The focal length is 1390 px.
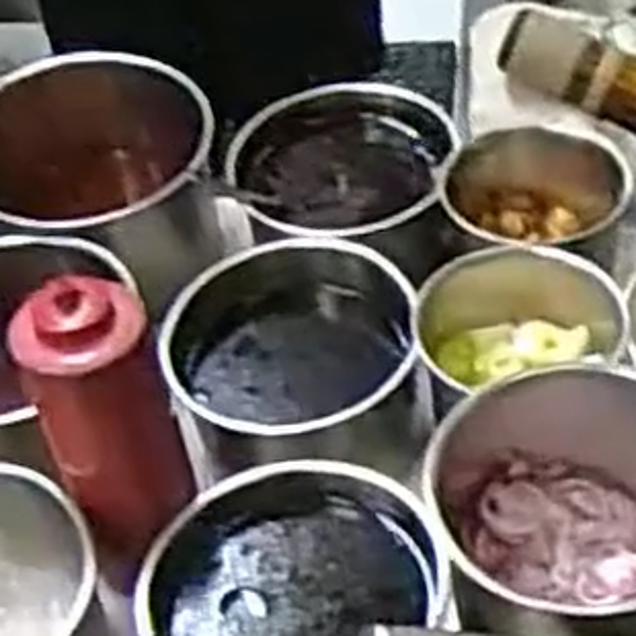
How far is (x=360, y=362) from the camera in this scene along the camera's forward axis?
906mm

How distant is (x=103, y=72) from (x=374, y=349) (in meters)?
0.322

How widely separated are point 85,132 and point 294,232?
23.9 centimetres

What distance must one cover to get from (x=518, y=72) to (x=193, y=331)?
1.159 ft

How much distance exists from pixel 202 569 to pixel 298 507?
62 mm

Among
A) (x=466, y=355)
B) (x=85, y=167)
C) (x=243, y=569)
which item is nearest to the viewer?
(x=243, y=569)

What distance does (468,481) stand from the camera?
2.639 feet

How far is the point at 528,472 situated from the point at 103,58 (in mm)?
477

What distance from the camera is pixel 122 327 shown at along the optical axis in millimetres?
728

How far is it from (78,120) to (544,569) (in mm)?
517

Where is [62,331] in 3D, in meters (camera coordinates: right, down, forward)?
(-0.128, 0.007, 0.720)

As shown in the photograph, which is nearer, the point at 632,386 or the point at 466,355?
the point at 632,386

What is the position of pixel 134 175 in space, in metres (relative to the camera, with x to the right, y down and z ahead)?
(-0.139, -0.108, 1.094)

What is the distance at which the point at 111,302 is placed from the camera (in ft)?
2.413

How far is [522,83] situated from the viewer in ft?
3.606

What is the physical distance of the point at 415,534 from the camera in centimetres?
75.2

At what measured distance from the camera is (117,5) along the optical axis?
80.27 inches

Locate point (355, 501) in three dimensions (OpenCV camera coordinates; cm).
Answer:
(2.1, 10.1, 76.3)

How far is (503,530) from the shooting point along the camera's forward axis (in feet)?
2.584

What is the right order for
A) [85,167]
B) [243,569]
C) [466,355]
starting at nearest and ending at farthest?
1. [243,569]
2. [466,355]
3. [85,167]

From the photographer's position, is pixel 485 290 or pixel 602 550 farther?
pixel 485 290

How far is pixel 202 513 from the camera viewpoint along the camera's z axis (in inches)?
30.03

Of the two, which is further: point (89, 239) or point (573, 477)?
point (89, 239)
